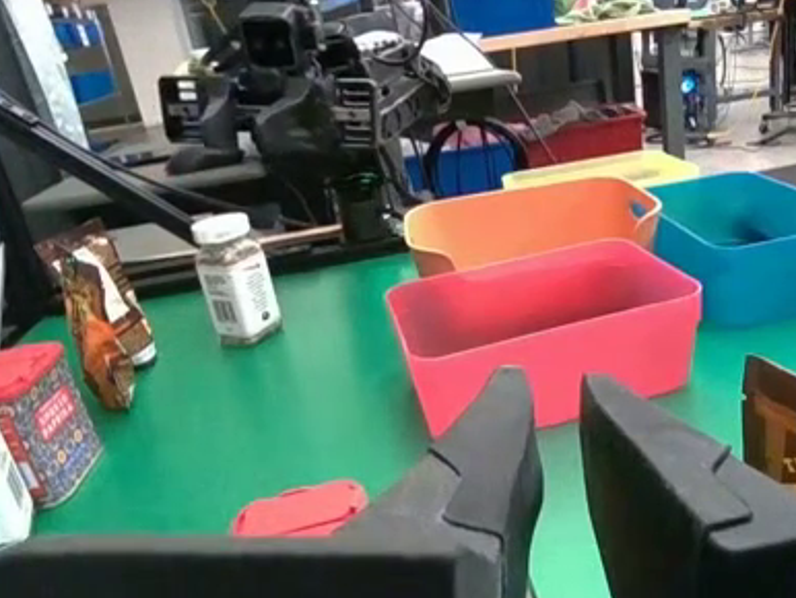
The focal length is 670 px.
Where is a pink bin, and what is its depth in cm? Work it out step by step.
Pixel: (615, 330)
Endpoints: (409, 369), (699, 306)
Size in pixels = sqrt((699 - 409)^2 + (369 - 306)^2) = 297 px
True size ≈ 17.4 cm
Depth = focal length * true size / size in pixels = 670 * 17.4 / 297 = 39.3 cm
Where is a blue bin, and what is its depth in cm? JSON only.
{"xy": [500, 1], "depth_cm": 239.7}
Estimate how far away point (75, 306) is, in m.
0.470
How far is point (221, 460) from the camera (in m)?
0.414
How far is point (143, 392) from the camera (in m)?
0.515
